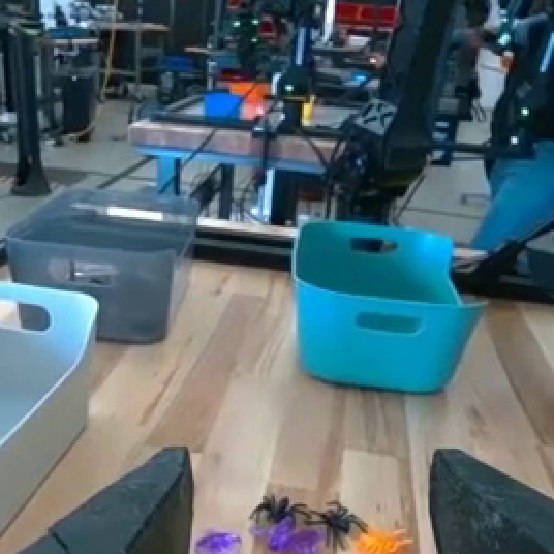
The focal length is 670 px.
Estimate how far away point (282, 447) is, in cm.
43.8
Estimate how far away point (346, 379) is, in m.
0.512
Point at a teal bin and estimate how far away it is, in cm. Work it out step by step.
Position in the image: (387, 321)
Opposite edges: (299, 297), (477, 318)
Size in pixels = √((477 - 299)² + (318 - 297)²) = 179 px
True size ≈ 12.8 cm
Distance = focal length · true size / size in pixels = 670 · 12.8 / 179 = 47.9 cm
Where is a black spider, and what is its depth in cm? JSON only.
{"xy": [337, 517], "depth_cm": 37.4}
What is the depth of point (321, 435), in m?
0.455
